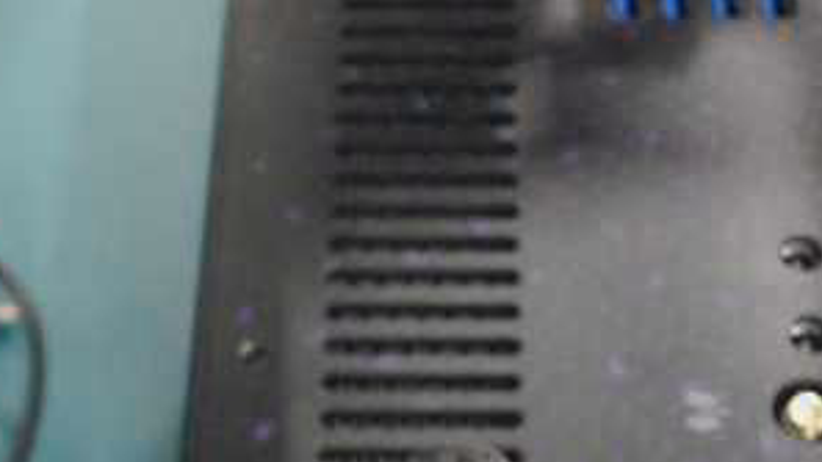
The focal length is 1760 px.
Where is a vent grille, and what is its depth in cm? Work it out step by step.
Location: (427, 178)
Opposite edges: (336, 124), (516, 124)
Size in the image = 516 - 336 = 180 px
Actual size ≈ 3.1 cm
Depth = focal length * actual size / size in the image = 1760 * 3.1 / 180 = 30.3 cm
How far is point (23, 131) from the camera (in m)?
0.56
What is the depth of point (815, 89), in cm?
30.8
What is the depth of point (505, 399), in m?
0.27
